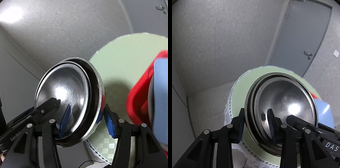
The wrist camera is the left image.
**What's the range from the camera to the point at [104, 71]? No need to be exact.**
Somewhere near 35 centimetres.

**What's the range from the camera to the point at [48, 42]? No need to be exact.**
Somewhere near 104 centimetres.

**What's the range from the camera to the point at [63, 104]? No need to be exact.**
Somewhere near 15 centimetres.

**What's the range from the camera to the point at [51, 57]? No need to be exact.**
Somewhere near 122 centimetres.

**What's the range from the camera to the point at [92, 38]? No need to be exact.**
Somewhere near 120 centimetres.

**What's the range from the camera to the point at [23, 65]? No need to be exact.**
Somewhere near 90 centimetres.

